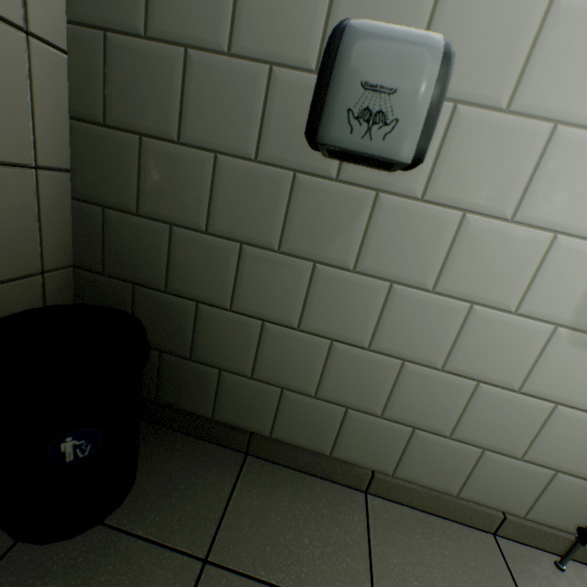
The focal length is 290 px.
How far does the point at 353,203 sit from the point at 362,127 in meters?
0.28

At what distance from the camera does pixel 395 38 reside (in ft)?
1.99

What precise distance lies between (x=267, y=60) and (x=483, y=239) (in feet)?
2.58

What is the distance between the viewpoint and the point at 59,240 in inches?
40.1

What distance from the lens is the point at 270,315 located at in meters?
1.03

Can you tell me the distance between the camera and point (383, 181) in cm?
84

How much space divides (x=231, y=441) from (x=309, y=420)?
346mm

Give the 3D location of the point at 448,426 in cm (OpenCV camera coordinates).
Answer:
(55, 47, 104)

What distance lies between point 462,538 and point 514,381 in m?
0.64

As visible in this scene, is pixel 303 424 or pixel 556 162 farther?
pixel 303 424

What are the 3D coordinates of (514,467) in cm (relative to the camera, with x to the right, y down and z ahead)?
(79, 62, 105)

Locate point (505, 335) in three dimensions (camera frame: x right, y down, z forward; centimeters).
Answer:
(66, 13, 92)

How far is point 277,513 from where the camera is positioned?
1.02 meters

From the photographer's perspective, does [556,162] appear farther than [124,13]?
No

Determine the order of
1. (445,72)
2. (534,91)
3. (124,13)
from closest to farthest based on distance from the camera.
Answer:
(445,72)
(534,91)
(124,13)

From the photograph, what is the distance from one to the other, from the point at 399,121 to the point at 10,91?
3.24ft

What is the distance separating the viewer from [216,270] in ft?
3.32

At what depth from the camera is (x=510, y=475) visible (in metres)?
1.06

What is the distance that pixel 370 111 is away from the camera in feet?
1.97

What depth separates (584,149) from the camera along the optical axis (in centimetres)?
74

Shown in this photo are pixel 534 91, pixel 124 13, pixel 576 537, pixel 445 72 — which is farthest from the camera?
pixel 576 537

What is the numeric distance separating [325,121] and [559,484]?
142cm
